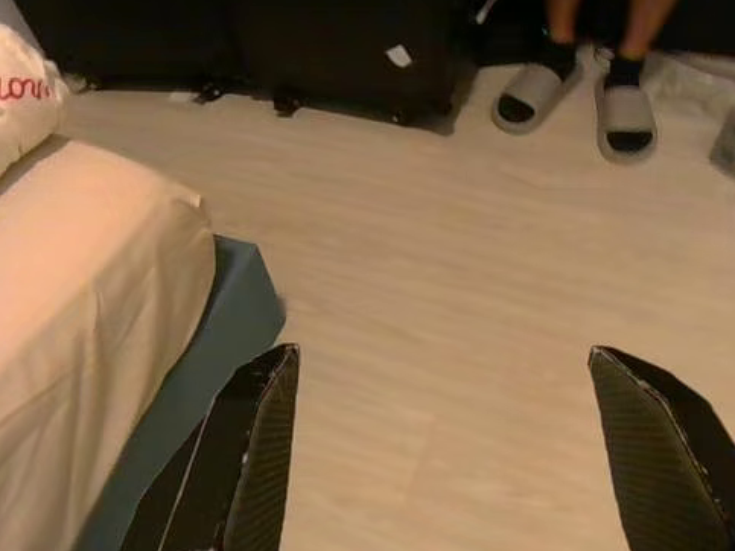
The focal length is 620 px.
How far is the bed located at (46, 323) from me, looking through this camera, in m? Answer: 0.571 m.
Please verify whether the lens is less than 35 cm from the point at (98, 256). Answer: Nope.
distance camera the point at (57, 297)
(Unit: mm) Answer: 585 mm.
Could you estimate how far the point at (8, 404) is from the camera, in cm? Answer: 53.8 cm.
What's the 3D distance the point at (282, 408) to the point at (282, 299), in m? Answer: 0.948 m.
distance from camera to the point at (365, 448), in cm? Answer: 86.2 cm.
